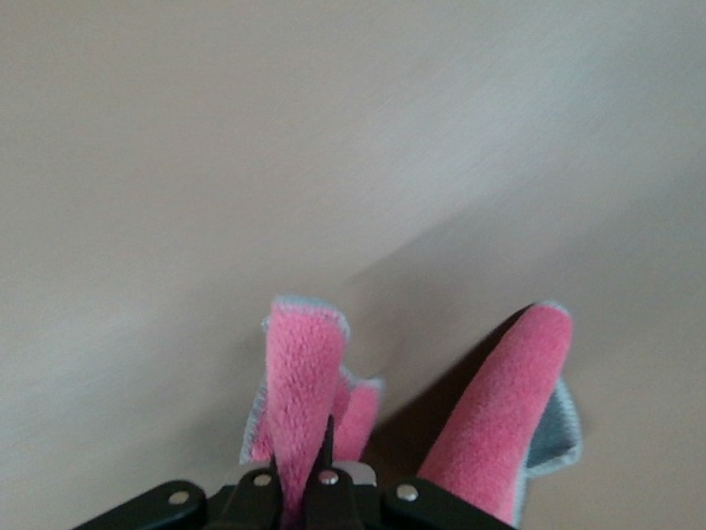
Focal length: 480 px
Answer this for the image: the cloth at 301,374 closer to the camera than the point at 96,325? yes
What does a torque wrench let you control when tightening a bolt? How much turning force is applied
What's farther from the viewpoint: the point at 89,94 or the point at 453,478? the point at 89,94
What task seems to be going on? Moving or wiping with a cloth
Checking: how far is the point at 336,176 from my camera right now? 23.7 cm
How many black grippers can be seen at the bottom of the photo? One
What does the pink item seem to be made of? Soft, fuzzy fabric
